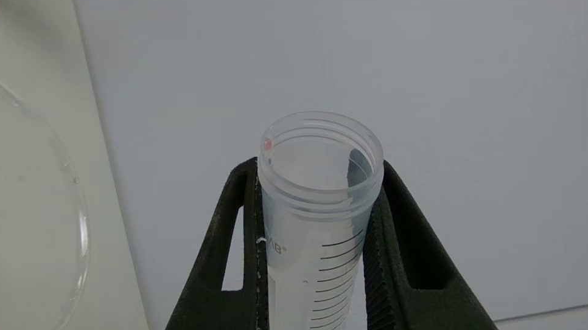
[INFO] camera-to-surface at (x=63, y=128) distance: 31.0 centimetres
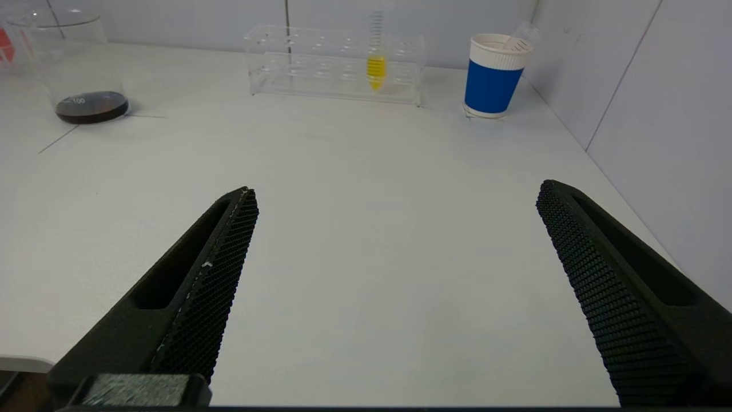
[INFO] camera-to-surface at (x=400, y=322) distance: 24.6 centimetres
